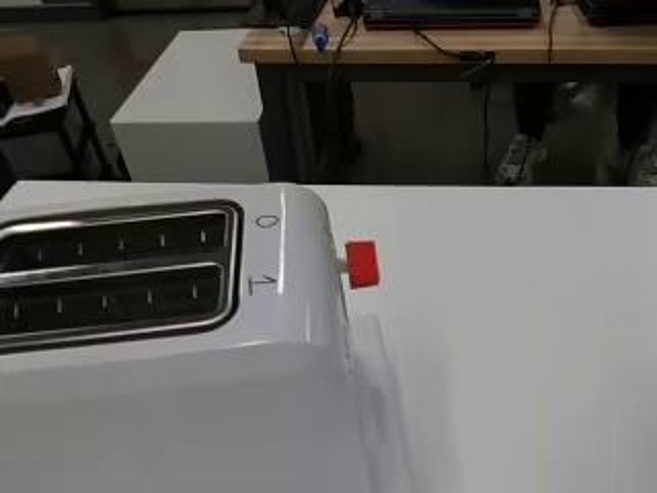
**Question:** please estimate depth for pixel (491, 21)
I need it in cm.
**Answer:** 98.7 centimetres, roughly.

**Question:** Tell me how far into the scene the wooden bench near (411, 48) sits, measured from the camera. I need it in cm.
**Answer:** That's 97.6 centimetres.

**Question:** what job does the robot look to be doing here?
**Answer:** Probably something with the toaster, such as pressing its lever, though no action is visible yet.

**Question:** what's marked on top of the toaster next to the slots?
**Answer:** handwritten 0 and 1

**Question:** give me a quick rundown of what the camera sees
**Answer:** A white two-slot toaster with a red lever sits on a white table, partly cut off at the left. Behind it are a wood-topped desk with dark electronics and loose cables, a white box-like unit and a dark stool. Parts of people's legs and shoes show under the desk.

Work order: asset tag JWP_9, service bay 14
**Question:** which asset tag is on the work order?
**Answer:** The asset tag is JWP_9.

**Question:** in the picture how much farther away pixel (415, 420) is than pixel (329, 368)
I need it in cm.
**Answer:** That's about 20.2 centimetres.

